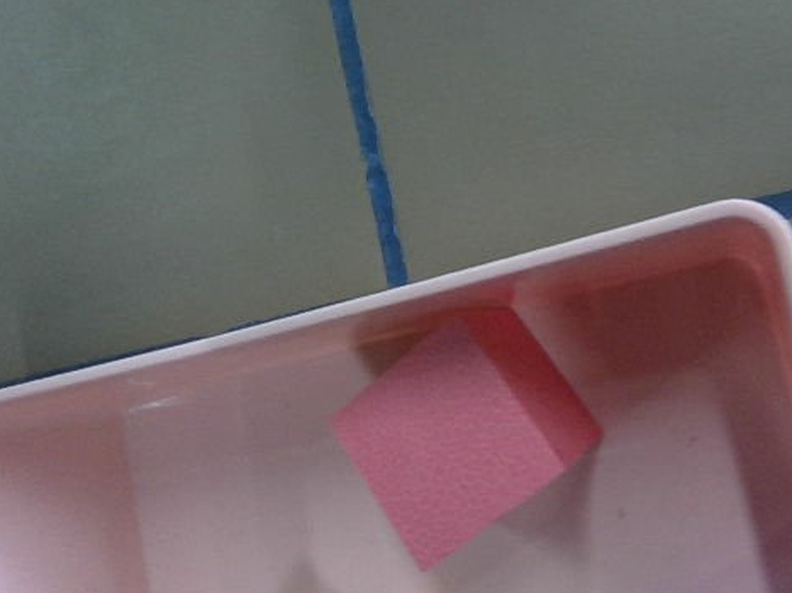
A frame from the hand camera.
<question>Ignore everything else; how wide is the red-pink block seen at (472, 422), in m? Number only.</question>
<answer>0.081</answer>
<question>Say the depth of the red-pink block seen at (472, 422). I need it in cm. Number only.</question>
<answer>25.2</answer>
